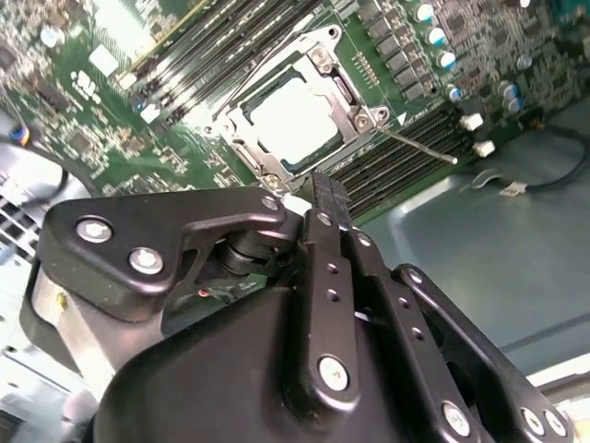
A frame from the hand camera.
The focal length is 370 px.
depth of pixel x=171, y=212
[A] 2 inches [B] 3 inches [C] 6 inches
B
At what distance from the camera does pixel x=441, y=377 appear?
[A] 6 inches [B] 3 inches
B
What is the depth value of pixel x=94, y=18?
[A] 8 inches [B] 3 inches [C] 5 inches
A
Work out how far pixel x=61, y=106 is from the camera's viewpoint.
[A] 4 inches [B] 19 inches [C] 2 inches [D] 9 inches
D
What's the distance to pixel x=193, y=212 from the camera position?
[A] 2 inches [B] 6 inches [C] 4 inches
C
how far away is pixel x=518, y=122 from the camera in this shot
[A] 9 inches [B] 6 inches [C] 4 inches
A
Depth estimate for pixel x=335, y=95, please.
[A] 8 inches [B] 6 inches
A
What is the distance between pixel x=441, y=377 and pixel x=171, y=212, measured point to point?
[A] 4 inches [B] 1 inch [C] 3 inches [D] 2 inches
C
